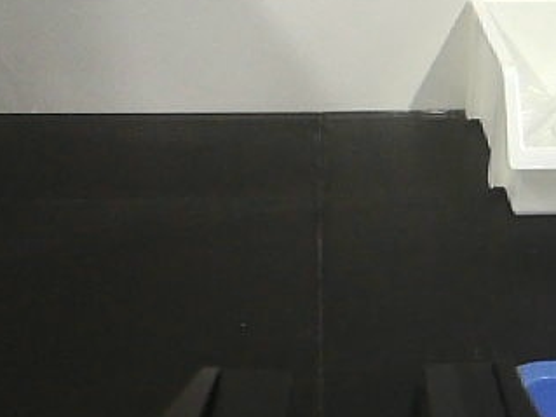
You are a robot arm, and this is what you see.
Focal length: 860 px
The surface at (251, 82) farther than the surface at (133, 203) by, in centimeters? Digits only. 13
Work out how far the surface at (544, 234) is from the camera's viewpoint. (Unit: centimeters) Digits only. 63
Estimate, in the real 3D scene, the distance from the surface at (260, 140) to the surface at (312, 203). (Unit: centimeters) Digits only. 12
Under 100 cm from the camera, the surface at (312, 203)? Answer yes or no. Yes
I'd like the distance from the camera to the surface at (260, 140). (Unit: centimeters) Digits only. 78
